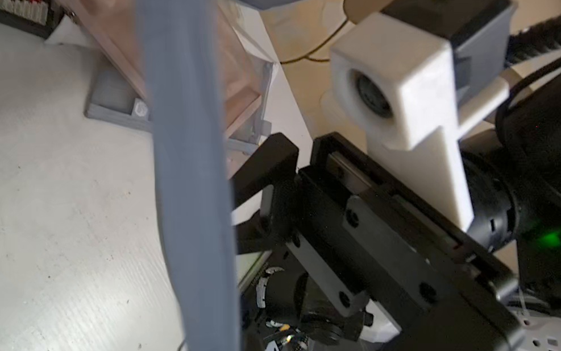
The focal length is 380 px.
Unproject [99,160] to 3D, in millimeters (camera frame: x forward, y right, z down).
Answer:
(366, -183, -14)

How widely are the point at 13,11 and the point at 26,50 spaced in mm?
34

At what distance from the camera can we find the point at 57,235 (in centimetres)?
33.0

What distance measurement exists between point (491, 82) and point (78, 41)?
35.9cm

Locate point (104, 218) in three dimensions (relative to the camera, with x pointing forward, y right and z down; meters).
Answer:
(0.364, -0.176, 0.040)

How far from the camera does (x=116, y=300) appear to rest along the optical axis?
0.368m

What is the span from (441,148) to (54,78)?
34.3cm

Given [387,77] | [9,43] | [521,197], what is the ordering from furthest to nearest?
[9,43]
[521,197]
[387,77]

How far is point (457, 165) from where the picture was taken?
0.484 feet

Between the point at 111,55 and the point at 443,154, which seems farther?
the point at 111,55

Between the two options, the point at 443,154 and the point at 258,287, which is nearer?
the point at 443,154

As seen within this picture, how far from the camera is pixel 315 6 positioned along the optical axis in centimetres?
63.0

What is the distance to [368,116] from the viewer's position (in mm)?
136

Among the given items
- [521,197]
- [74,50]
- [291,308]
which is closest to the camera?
[521,197]

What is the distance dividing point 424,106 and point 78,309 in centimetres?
34.1

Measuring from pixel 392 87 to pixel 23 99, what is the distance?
0.332 metres

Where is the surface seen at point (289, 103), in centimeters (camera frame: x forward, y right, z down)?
(63.6, 1.3, -11.4)

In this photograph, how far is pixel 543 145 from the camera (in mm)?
185

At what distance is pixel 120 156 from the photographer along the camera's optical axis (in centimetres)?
38.3

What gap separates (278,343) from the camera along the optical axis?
0.541m

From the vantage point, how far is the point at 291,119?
0.634 m

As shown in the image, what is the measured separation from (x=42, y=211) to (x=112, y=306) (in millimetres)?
110

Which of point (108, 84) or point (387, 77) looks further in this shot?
point (108, 84)
